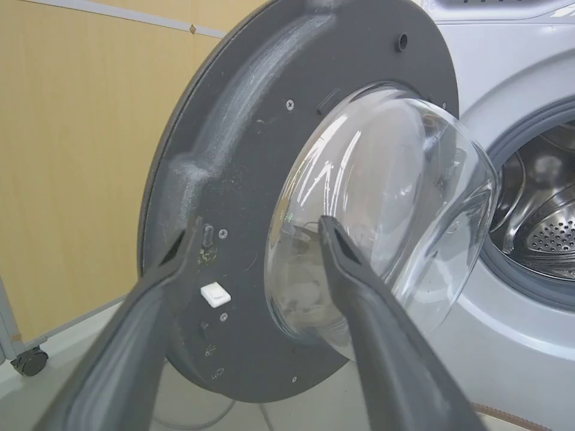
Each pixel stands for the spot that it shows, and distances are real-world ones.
Operator: I want to know how far the spot at [443, 21] is from the spot at [114, 173]. Reply in plain English.
Robot: The real-world distance between the spot at [443, 21] and the spot at [114, 173] is approximately 0.729 m.
Operator: how far away is the spot at [454, 109] from the spot at [42, 381]
Reply in plain English.
Robot: The actual distance between the spot at [42, 381] and the spot at [454, 109] is close to 0.966 m.
Operator: From where this photo was taken, how far away is the spot at [275, 344]? Reply in plain English.
Robot: The estimated depth of the spot at [275, 344] from the camera is 0.259 m.
Operator: What is the direct line distance between the spot at [384, 166] and the spot at [275, 344]? Reply in plain English.
Robot: The distance of the spot at [384, 166] from the spot at [275, 344] is about 0.178 m.
Operator: Next: the spot at [384, 166] or the spot at [42, 381], which is closer to the camera? Reply in plain English.
Robot: Between the spot at [384, 166] and the spot at [42, 381], the one closer to the camera is the spot at [384, 166].
Operator: What depth would a depth sensor at the camera report for the spot at [454, 109]? Reply in plain English.
Robot: The camera is separated from the spot at [454, 109] by 0.394 m.
Operator: How far from the camera would you say the spot at [114, 173] is? Reply in plain English.
Robot: The z-distance from the camera to the spot at [114, 173] is 0.676 m.
Operator: distance from camera to the spot at [231, 321]? Reply in plain English.
Robot: Along the camera's viewing axis, the spot at [231, 321] is 0.217 m out.
